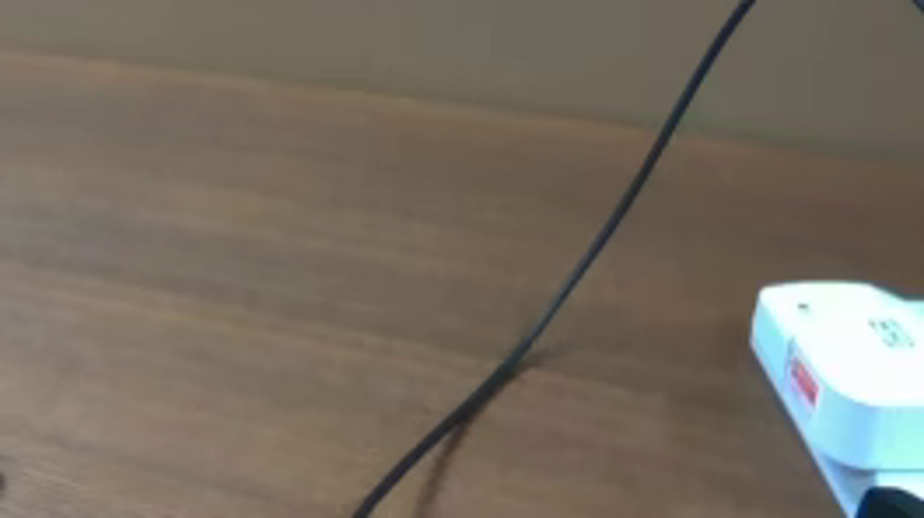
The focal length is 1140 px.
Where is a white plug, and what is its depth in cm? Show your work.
Position in the image: (911, 393)
Opposite edges: (903, 302), (903, 467)
Size in pixels = 467 - 302 = 165 px
Physical size ~ 5.0 cm
Depth = focal length * physical size / size in pixels = 1140 * 5.0 / 165 = 34.5 cm
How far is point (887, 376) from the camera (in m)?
0.324
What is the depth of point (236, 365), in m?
0.429
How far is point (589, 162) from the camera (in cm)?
57.6
